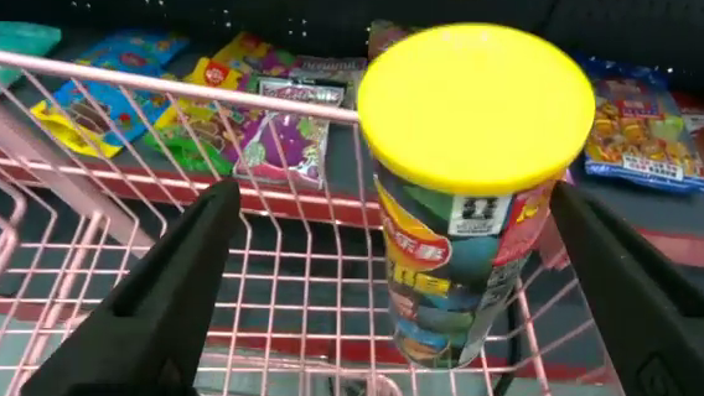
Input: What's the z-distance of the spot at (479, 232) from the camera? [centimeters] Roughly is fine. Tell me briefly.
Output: The spot at (479, 232) has a depth from the camera of 12 centimeters.
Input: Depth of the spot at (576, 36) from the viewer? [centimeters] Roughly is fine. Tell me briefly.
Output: Along the camera's viewing axis, the spot at (576, 36) is 57 centimeters out.
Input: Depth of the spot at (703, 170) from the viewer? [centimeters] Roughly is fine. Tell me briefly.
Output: The spot at (703, 170) lies at roughly 47 centimeters from the camera.
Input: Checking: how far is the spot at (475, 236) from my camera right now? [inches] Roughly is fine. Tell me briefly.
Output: The camera sees the spot at (475, 236) at a depth of 5 inches.
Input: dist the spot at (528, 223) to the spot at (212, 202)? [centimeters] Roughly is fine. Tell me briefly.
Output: The straight-line distance between the spot at (528, 223) and the spot at (212, 202) is 10 centimeters.
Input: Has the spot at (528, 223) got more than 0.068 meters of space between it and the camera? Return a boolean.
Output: true
